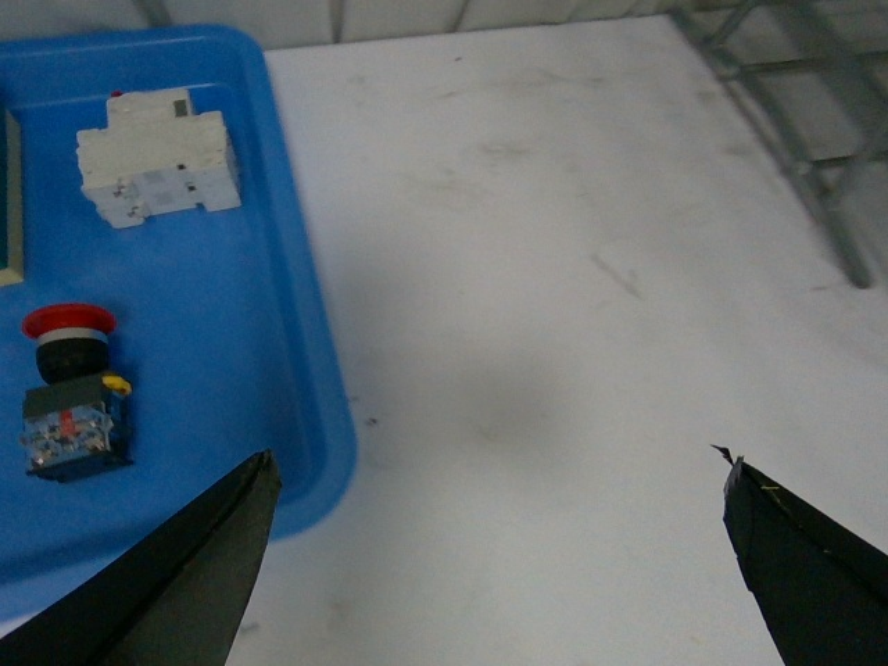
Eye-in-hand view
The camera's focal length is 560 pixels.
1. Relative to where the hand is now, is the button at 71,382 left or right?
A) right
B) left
B
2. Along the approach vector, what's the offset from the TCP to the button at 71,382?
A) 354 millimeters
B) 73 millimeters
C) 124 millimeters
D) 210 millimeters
C
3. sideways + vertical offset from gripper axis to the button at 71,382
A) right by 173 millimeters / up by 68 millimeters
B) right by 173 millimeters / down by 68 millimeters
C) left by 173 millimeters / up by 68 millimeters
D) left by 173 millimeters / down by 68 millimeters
D
